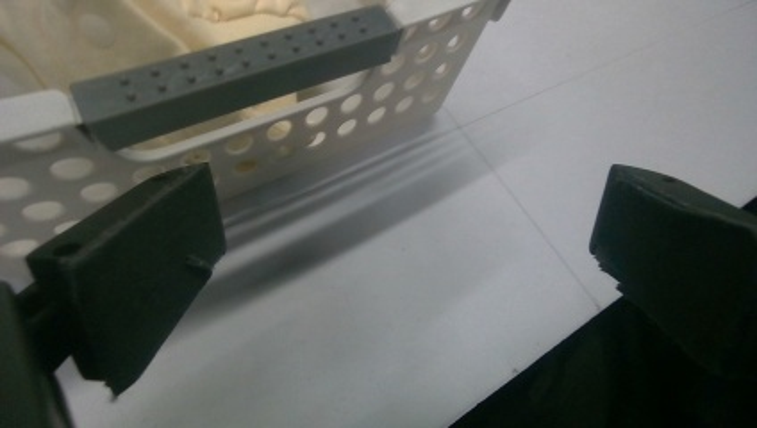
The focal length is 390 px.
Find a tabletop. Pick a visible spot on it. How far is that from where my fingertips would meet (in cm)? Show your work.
Where the fingertips would meet: pixel (395, 197), depth ~ 10.8 cm
Tabletop: pixel (384, 295), depth ~ 15.5 cm
Forward = object depth - fingertip depth = 15.5 - 10.8 = 4.7 cm
Right of the fingertips ~ -0.2 cm
Down from the fingertips ~ 3.7 cm
Distance = sqrt(forward**2 + right**2 + down**2) = sqrt(4.7**2 + (-0.2)**2 + 3.7**2) = 6.0 cm
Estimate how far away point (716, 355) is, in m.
0.065
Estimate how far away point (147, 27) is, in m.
0.111
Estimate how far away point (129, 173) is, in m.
0.115
